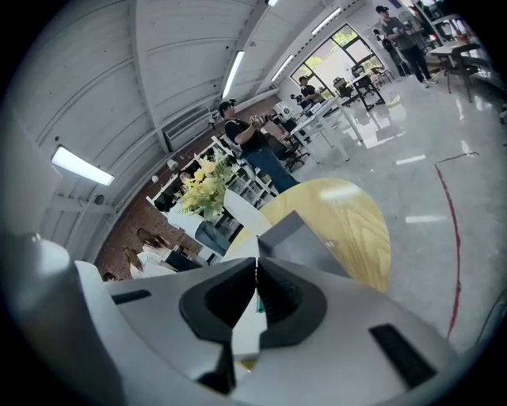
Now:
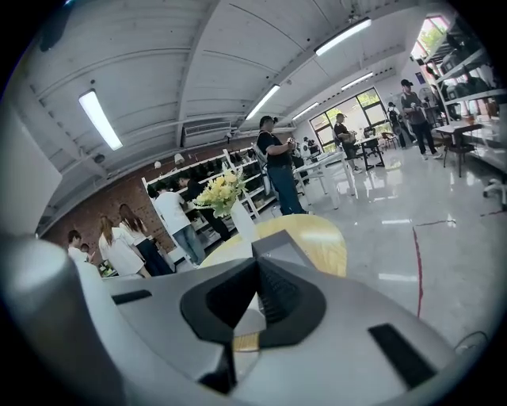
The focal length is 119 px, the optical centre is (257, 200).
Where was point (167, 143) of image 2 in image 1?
[156, 155]
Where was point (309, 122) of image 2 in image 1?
[290, 78]
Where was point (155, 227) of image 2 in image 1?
[178, 235]
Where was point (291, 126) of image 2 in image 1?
[273, 88]
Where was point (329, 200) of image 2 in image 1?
[337, 153]
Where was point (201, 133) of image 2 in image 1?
[184, 130]
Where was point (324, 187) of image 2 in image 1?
[328, 140]
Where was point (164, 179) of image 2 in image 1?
[166, 190]
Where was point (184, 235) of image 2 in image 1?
[205, 232]
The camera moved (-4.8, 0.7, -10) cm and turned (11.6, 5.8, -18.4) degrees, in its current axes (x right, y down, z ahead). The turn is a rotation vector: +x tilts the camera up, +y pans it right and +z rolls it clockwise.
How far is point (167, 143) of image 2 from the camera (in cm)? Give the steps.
Same point in image 1: (156, 155)
Lens distortion: too large to triangulate
Depth ≈ 257.8 cm
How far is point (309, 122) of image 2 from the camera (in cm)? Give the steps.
Same point in image 1: (290, 78)
Lens distortion: too large to triangulate
Depth ≈ 431.5 cm
